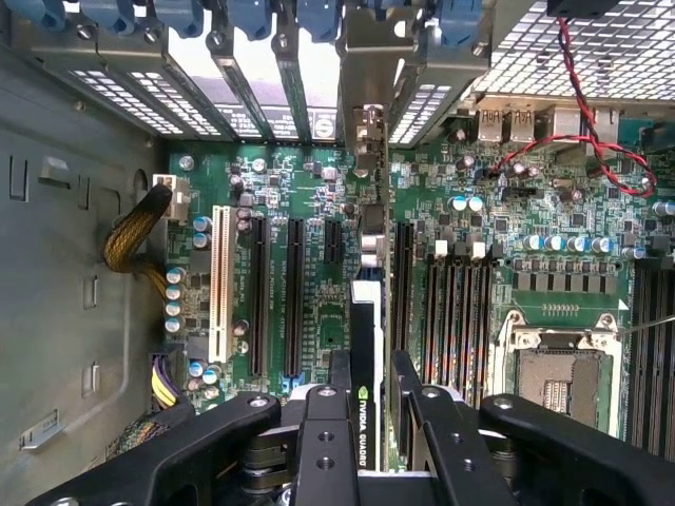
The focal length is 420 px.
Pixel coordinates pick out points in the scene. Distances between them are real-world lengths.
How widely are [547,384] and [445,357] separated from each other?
0.207 feet

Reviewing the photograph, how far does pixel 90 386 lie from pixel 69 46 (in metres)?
0.14

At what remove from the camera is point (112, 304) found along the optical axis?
0.646 feet

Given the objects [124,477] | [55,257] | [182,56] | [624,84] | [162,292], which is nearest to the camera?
[124,477]

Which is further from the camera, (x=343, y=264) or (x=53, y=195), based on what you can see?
(x=343, y=264)

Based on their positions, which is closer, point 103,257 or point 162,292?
point 103,257

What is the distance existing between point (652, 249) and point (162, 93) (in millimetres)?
273

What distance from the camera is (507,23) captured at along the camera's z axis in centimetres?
13.4

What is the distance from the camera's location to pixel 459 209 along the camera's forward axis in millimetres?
237

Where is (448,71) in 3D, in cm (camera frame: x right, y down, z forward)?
(3.6, -6.1, 13.4)

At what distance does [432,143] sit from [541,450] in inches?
7.20

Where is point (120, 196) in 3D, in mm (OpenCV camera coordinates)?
(-106, -30, 202)

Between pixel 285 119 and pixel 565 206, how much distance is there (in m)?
0.17

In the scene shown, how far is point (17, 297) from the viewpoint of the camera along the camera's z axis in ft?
0.45

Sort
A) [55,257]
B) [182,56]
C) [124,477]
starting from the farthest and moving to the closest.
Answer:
[55,257], [182,56], [124,477]

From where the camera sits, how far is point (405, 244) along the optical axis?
23.8 centimetres

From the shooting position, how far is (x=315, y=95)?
0.17m

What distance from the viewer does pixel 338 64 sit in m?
0.14

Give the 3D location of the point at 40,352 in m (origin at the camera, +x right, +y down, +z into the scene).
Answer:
(-0.107, 0.034, 0.149)

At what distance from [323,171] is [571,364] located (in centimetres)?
18.5

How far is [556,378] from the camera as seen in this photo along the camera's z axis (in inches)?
9.56

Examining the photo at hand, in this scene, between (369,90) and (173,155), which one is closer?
(369,90)

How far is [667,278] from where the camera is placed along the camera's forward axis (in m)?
0.24
